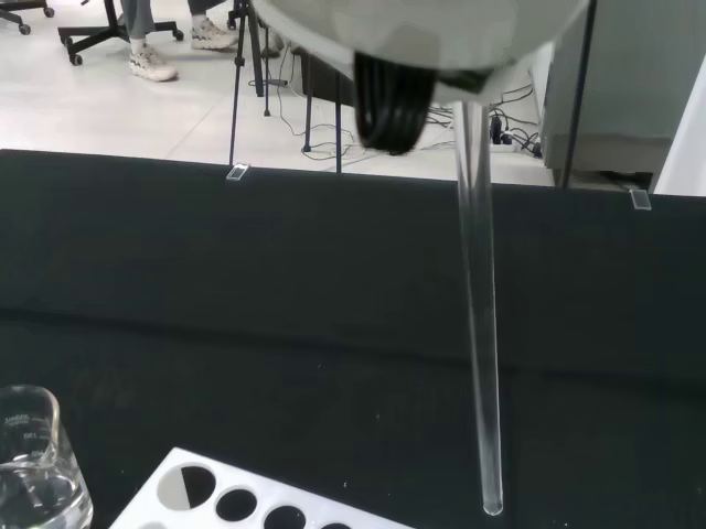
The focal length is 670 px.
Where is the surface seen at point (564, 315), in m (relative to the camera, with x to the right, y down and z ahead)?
(0.194, 0.047, 0.633)

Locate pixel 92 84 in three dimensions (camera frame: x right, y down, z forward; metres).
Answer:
(-1.259, -0.868, 3.245)

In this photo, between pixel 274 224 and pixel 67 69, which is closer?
pixel 274 224

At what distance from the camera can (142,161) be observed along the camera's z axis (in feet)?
2.94

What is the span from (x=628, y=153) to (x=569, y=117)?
22.2 centimetres

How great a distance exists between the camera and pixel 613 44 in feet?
6.16

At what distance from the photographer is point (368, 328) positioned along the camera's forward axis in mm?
615

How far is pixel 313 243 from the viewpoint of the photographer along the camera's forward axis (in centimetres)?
73.6

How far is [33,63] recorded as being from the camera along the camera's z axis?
3481 mm

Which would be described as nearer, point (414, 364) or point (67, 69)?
point (414, 364)

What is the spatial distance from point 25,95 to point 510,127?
218.6 centimetres

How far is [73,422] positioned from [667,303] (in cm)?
53.6

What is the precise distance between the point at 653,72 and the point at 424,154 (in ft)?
2.85

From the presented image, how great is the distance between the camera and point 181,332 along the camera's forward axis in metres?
0.61

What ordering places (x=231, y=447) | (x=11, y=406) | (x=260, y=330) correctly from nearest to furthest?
(x=11, y=406)
(x=231, y=447)
(x=260, y=330)

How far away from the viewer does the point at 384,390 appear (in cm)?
55.1

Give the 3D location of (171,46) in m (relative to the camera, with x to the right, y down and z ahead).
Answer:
(-1.007, -1.198, 3.708)

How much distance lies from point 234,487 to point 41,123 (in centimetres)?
288.1

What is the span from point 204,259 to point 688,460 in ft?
1.56

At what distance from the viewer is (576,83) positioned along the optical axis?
1961mm

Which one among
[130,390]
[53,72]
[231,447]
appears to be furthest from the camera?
[53,72]

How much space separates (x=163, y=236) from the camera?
74.5 cm
